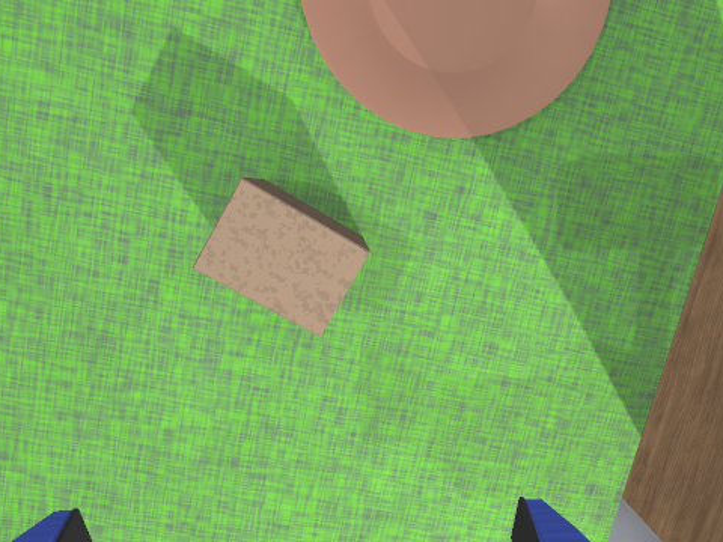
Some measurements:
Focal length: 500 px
Q1. So how far away from us is the box at <282, 255> in this picture, in millimetres?
A1. 222 millimeters

Q2. How far away from the viewer does the spot at <404, 145> sit, in millimetres?
A2. 286 millimeters

Q3. What is the distance between the spot at <274, 342> and the spot at <470, 383>, measured point to point, in millimetres?
A3. 125 millimeters

